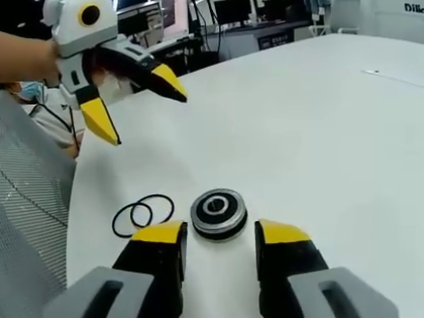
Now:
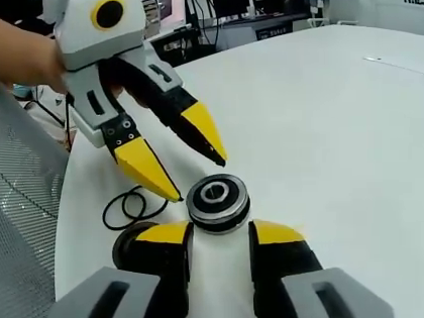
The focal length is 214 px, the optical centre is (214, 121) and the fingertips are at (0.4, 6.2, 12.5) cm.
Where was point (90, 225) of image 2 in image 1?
[99, 233]
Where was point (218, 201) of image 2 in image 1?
[219, 213]
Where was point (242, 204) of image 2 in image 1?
[240, 216]
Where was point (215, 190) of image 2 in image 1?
[216, 203]
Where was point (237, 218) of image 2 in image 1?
[236, 228]
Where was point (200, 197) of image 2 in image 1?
[202, 209]
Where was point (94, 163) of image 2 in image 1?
[102, 171]
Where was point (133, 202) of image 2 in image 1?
[141, 212]
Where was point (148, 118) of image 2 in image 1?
[151, 125]
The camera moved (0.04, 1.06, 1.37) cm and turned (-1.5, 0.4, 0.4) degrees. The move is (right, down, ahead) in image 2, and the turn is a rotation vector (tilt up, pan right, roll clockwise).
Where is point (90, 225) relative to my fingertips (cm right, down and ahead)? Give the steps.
Same point in image 1: (99, 233)
Lens distortion: too large to triangulate
Depth ≈ 15.3 cm
Right of the camera ≈ -11.2 cm
Down from the camera ≈ 9.4 cm
From the fingertips = (right, down, depth) - fingertips = (-11.2, 9.4, 15.3) - (0.4, 6.2, 12.5) = (-11.6, 3.2, 2.8) cm
Between the fingers? no
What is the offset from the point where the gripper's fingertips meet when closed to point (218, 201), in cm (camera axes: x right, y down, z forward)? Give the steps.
Same point in image 1: (219, 213)
Lens distortion: small
Without the rotation = (219, 213) rotated by (1.5, -0.4, -0.4) degrees = (218, 206)
Disparity in y = 206 - 201 = 5 px, too small to triangulate
Depth ≈ 13.2 cm
Right of the camera ≈ 0.3 cm
Down from the camera ≈ 5.2 cm
From the fingertips = (right, down, depth) - fingertips = (0.3, 5.2, 13.2) - (0.4, 6.2, 12.5) = (-0.1, -1.0, 0.7) cm
Between the fingers? maybe
